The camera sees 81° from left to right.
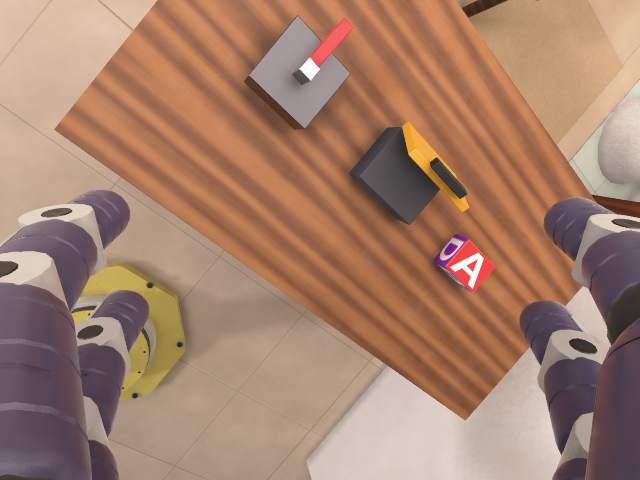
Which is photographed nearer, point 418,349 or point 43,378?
point 43,378

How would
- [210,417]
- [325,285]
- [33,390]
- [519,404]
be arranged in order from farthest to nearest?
[210,417] → [519,404] → [325,285] → [33,390]

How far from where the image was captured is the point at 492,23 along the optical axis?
5.025 ft

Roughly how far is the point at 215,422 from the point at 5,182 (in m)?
1.25

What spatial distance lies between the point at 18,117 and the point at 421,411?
1.81 m

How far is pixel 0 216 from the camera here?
1.25 metres

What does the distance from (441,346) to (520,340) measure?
0.25m

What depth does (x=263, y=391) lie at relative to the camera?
1.71 meters

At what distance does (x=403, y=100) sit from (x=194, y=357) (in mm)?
1333

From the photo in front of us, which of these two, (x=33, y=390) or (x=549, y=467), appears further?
(x=549, y=467)

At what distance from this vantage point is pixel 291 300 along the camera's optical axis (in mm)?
1630

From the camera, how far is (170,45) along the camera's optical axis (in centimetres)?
60.5

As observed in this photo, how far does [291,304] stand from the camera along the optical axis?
1.64m

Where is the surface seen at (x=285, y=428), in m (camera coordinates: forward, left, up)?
(1.804, 0.166, -0.908)

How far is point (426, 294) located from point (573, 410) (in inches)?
29.84

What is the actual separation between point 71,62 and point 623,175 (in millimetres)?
2412

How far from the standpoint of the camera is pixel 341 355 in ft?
5.84

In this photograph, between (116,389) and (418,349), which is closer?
(116,389)

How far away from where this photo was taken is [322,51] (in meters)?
0.56

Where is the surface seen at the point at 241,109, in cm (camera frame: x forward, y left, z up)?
(66.0, 13.8, 23.0)

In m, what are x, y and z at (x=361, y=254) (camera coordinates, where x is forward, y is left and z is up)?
(0.803, -0.089, -0.031)

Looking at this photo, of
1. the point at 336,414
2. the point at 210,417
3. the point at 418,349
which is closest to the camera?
the point at 418,349

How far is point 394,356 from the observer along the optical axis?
902 mm
